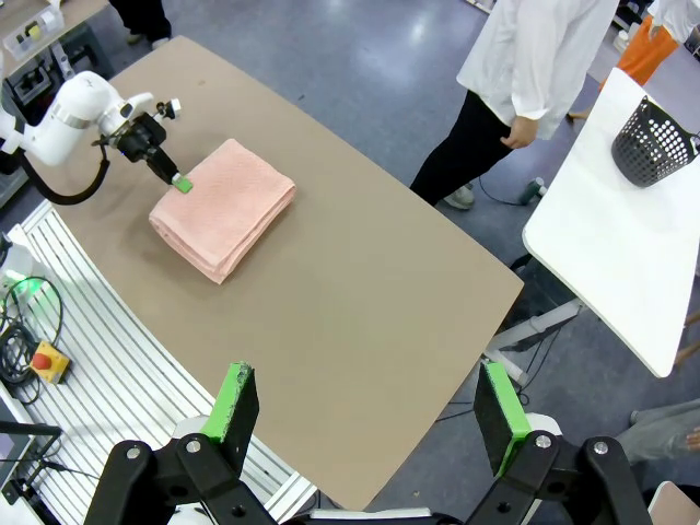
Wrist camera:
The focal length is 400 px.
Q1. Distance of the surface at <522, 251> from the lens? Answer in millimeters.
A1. 1899

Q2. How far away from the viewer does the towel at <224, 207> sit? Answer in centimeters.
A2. 73.2

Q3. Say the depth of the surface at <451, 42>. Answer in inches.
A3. 96.3

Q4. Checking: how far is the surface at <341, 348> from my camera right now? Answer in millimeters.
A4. 725

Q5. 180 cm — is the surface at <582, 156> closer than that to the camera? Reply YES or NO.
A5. YES

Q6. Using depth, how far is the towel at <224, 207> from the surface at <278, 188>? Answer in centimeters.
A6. 11.1

